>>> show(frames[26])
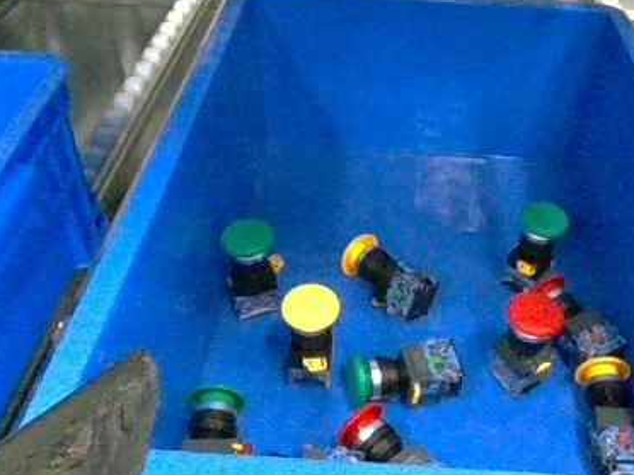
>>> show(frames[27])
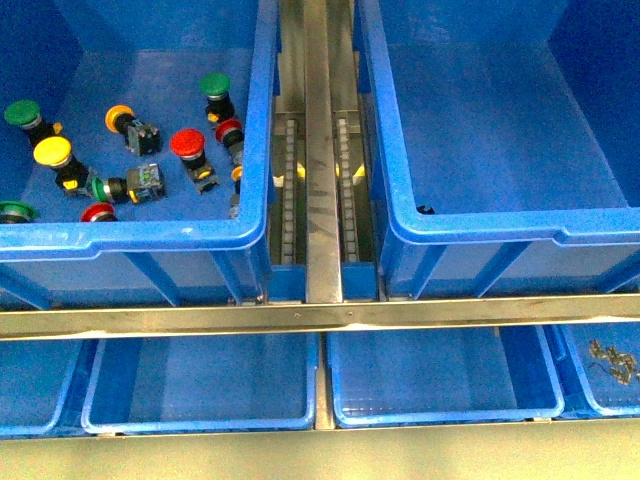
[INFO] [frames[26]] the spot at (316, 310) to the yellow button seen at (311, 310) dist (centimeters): 0.4
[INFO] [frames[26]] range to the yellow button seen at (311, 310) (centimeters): 46.7
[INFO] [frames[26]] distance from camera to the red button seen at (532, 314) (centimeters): 45.9
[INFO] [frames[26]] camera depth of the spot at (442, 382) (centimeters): 47.6
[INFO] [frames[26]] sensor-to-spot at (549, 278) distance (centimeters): 53.8
